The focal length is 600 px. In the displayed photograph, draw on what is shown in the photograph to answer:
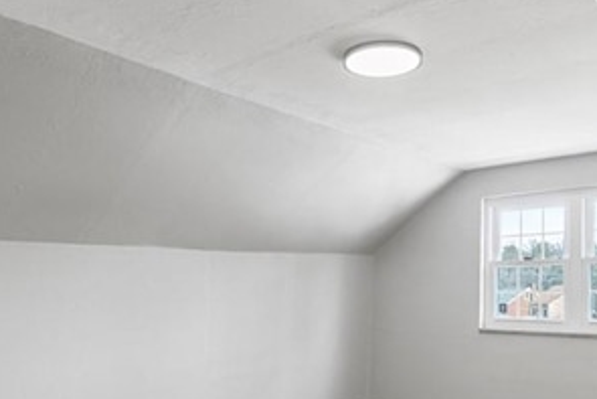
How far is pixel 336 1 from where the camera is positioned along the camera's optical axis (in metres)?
2.27

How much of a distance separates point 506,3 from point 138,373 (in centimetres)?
302

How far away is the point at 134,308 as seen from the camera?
3918 mm

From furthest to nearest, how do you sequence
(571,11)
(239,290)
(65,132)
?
(239,290)
(65,132)
(571,11)

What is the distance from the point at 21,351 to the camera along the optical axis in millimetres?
3368

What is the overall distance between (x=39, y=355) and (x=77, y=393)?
34cm

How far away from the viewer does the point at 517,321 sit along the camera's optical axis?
15.8ft

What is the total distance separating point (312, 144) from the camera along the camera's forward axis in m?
3.95

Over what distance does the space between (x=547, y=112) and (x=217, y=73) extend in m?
1.91

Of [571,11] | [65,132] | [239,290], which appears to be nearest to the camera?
[571,11]

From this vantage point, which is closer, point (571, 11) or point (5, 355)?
point (571, 11)

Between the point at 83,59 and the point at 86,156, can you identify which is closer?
the point at 83,59

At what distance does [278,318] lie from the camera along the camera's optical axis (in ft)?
16.0

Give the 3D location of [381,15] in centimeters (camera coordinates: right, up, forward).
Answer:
(32, 67, 237)

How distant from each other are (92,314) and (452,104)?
2.46 meters

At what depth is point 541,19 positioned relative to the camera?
2.39 m

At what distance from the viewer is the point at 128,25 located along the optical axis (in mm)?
2450

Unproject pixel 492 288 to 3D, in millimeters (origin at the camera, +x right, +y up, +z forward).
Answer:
(1675, -773, 5045)

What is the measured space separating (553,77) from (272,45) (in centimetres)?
139

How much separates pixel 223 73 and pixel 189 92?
0.24 metres

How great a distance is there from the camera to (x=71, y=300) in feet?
11.9

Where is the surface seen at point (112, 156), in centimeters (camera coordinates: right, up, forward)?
(-96, 20, 328)

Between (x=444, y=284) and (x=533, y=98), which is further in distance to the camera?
(x=444, y=284)
